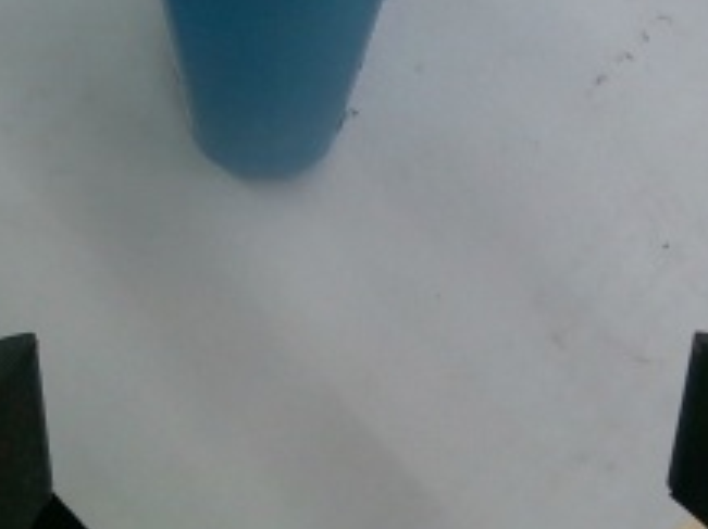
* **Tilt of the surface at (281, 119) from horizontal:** 89 degrees
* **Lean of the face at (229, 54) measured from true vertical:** 2 degrees
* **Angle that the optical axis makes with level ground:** 79 degrees
